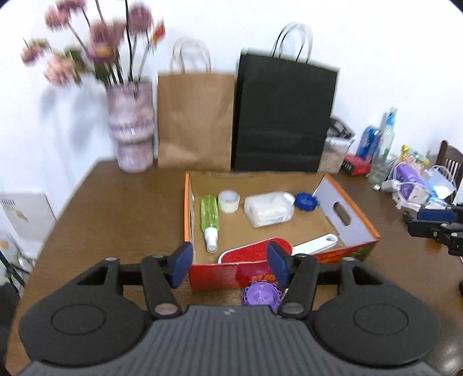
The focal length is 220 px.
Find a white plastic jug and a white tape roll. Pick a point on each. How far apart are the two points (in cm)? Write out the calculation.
White plastic jug: at (269, 210), depth ≈ 41.3 cm
White tape roll: at (229, 201), depth ≈ 44.1 cm
Gap across the image ≈ 8.0 cm
Depth gap = 44.1 − 41.3 = 2.8 cm
Straight-line distance = √(gap across the image² + depth gap²) = √(8.0² + 2.8²) = 8.5 cm
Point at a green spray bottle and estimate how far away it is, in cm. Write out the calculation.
Position in the image: (210, 215)
Opposite edges: (200, 224), (218, 223)
Apparent size = √((218 − 200)² + (224 − 223)²) = 18 px
Real size ≈ 3.3 cm
Distance from the camera = focal length × real size ÷ apparent size = 220 × 3.3 ÷ 18 = 40.3 cm
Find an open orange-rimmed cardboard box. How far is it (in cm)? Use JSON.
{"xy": [350, 214], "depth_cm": 39.1}
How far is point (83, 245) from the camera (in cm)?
33.2
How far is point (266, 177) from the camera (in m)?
0.47
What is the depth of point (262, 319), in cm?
5.5
